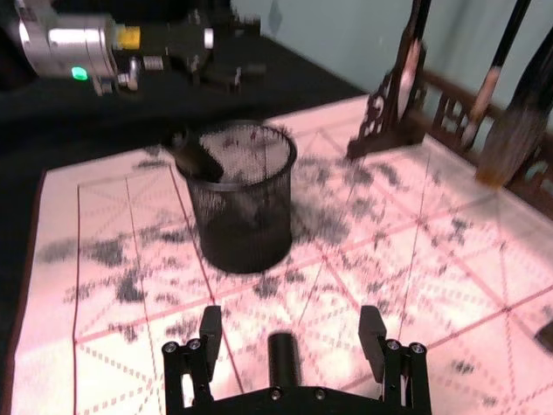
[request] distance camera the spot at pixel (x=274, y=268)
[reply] 33.0 cm
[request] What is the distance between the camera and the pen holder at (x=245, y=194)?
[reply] 25.6 cm
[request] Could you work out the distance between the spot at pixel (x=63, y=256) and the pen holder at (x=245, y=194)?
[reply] 22.3 cm
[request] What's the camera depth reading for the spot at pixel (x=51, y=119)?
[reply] 59.2 cm
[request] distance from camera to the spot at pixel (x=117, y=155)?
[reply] 49.4 cm
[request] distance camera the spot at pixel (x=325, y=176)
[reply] 44.7 cm
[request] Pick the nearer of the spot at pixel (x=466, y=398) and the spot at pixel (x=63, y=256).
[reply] The spot at pixel (x=466, y=398)
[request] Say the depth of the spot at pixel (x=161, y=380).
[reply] 25.0 cm
